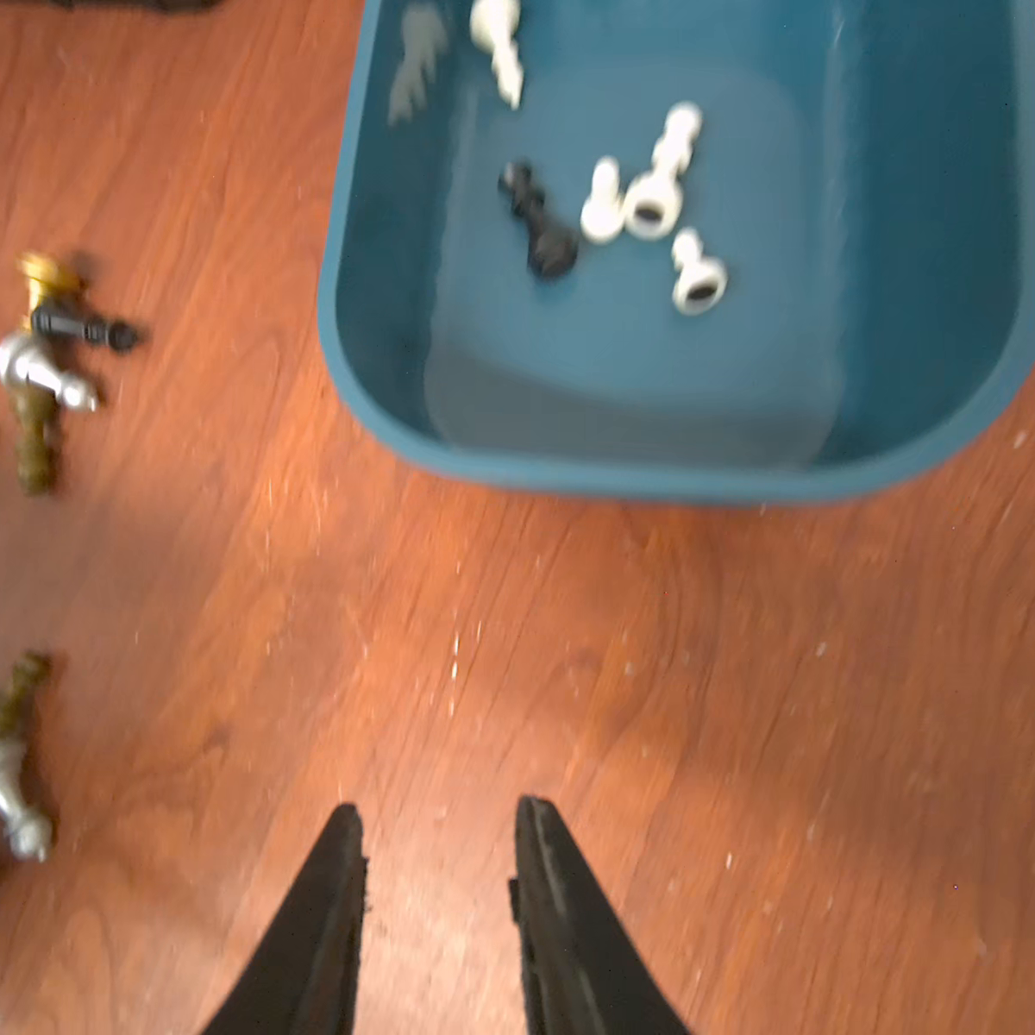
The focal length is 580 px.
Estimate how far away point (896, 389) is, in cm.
15.9
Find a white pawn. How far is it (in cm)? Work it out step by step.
Position in the image: (656, 191)
Endpoints: (644, 239), (676, 104)
Size in pixels = √((676 - 644)² + (239 - 104)²) = 139 px
Real size ≈ 4.6 cm
Distance from the camera = focal length × real size / size in pixels = 580 × 4.6 / 139 = 19.2 cm
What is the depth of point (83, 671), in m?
0.222
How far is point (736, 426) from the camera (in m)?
0.185
